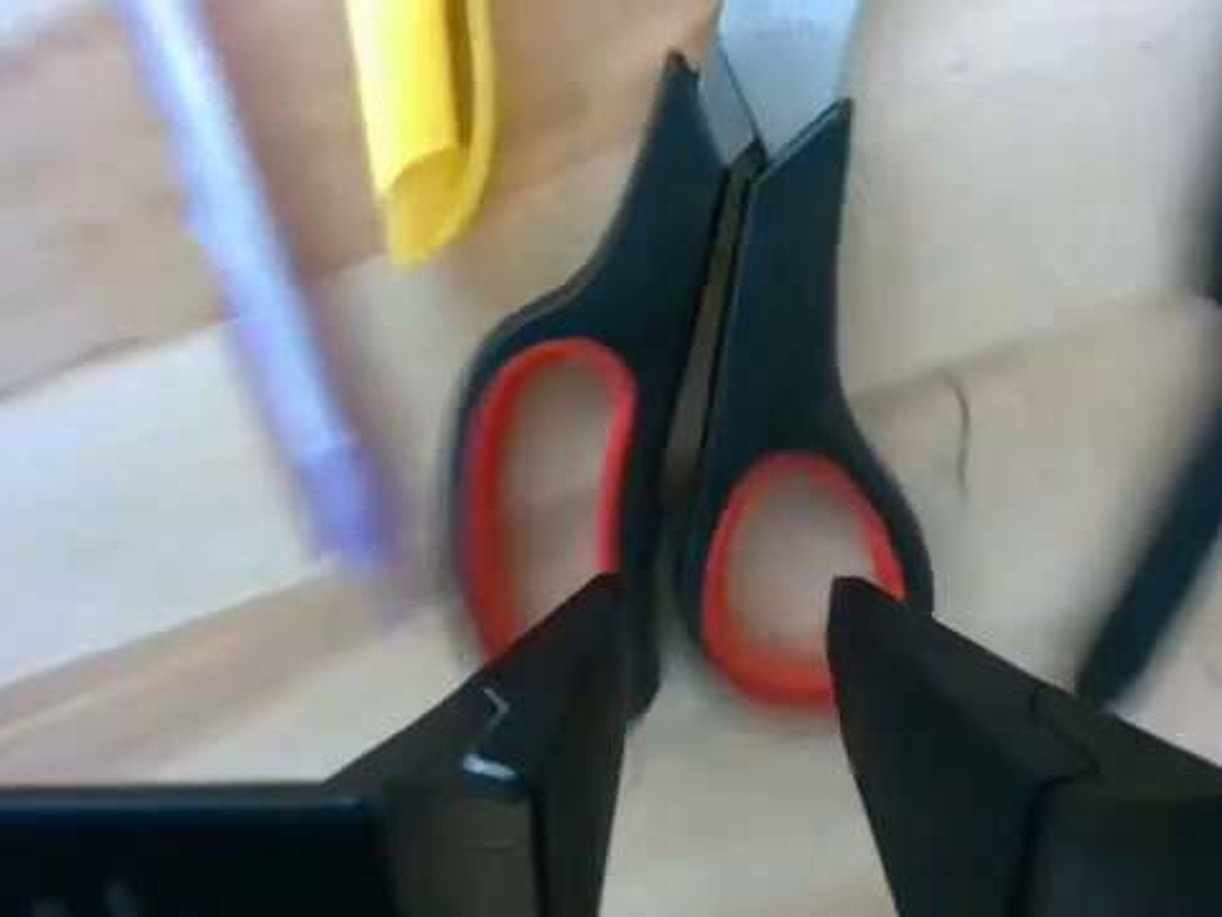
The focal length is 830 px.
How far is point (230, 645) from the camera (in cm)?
15.1
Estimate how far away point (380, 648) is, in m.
0.149
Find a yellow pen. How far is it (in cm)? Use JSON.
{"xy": [428, 136], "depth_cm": 11.0}
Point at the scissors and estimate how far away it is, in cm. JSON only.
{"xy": [734, 194], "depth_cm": 11.1}
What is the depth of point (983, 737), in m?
0.065
